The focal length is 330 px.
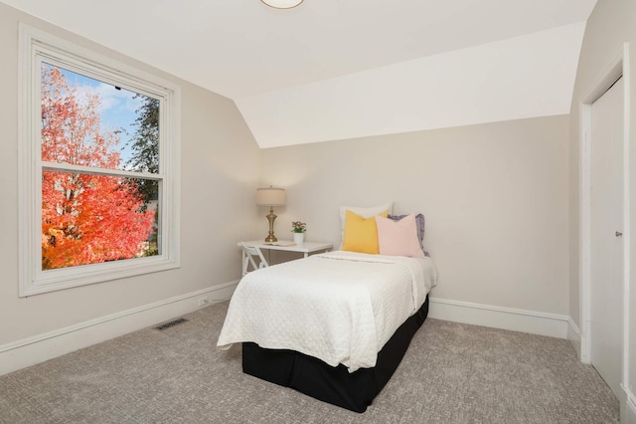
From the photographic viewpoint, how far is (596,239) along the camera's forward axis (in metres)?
2.19

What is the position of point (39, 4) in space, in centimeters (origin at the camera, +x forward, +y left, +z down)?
(220, 187, -139)

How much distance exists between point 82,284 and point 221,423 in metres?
1.72

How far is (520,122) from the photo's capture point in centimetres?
299

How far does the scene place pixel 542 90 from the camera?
2758 millimetres

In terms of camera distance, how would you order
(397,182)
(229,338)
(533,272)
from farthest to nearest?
(397,182) → (533,272) → (229,338)

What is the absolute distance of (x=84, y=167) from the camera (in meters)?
2.64

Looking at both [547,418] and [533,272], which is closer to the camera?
[547,418]

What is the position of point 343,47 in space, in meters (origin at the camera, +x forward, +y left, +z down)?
(2.72, -0.21, -1.36)

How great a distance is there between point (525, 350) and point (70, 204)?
3.74m

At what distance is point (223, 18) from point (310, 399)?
2.56m

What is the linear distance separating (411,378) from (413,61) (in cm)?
257

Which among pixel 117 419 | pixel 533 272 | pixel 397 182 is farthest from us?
pixel 397 182

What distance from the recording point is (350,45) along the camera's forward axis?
106 inches

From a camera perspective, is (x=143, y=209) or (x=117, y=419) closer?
(x=117, y=419)

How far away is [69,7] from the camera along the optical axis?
7.33 feet

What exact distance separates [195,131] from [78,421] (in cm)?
269

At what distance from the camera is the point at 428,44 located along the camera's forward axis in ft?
8.68

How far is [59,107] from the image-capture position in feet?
8.30

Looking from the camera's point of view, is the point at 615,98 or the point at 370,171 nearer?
the point at 615,98

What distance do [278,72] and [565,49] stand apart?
2392 millimetres

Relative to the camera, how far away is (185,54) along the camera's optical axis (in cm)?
288

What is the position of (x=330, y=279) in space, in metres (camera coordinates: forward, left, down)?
(2.08, -0.08, 0.43)
